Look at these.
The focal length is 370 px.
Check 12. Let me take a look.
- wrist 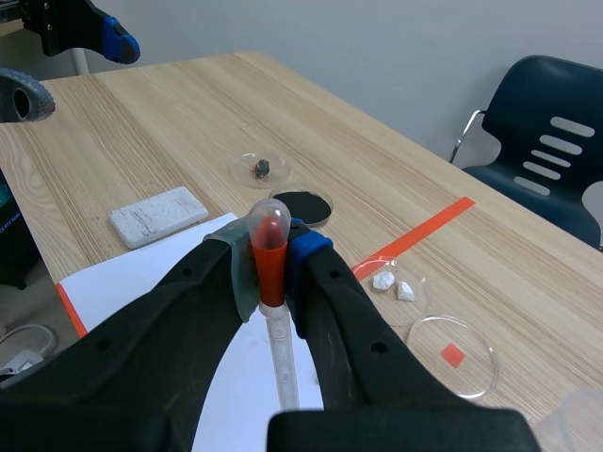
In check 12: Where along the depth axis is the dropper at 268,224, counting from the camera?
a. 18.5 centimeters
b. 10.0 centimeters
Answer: b
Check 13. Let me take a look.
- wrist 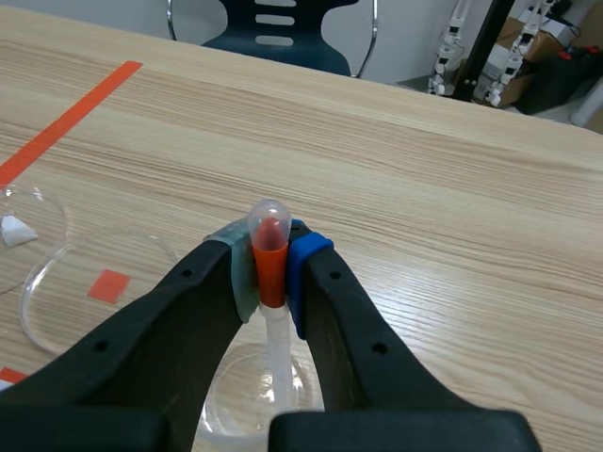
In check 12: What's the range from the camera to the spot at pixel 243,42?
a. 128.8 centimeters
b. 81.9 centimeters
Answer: a
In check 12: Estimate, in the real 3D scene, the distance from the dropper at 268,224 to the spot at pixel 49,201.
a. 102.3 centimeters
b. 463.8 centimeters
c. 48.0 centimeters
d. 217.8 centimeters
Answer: c
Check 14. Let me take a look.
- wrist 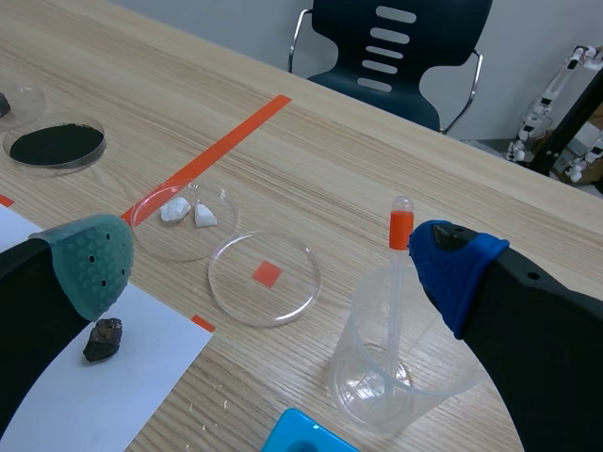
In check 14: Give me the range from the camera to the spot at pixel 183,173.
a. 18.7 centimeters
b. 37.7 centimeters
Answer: b
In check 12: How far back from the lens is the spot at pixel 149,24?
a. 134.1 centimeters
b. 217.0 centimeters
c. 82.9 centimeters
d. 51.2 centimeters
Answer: a
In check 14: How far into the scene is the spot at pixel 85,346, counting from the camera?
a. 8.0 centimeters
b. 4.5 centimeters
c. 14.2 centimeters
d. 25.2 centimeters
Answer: d
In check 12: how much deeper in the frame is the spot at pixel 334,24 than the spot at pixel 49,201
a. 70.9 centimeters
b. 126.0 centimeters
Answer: a
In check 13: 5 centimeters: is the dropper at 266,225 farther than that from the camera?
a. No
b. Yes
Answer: b
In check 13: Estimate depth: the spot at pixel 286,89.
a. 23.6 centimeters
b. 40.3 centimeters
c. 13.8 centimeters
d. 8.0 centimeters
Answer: b
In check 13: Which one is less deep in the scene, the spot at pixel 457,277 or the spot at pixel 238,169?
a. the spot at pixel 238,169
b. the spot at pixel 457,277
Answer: b
